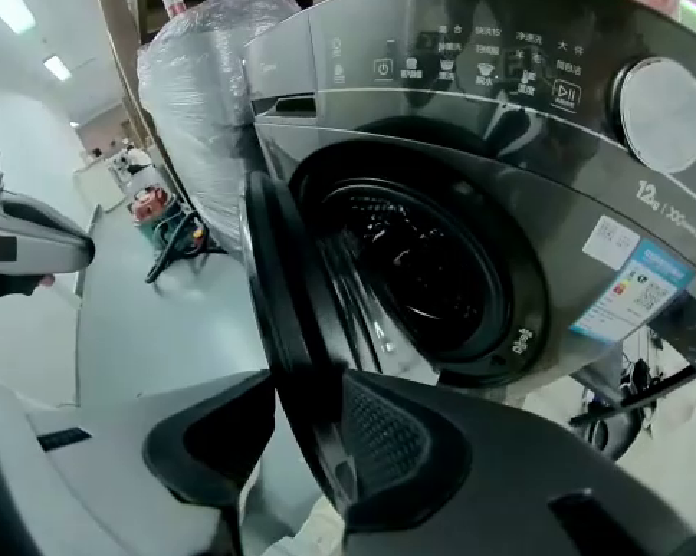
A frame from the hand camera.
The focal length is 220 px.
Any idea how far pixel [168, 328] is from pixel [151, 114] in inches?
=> 39.1
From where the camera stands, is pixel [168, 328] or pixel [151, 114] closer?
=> pixel [151, 114]
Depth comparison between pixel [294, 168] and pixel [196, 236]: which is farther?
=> pixel [196, 236]
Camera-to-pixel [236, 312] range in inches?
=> 35.7
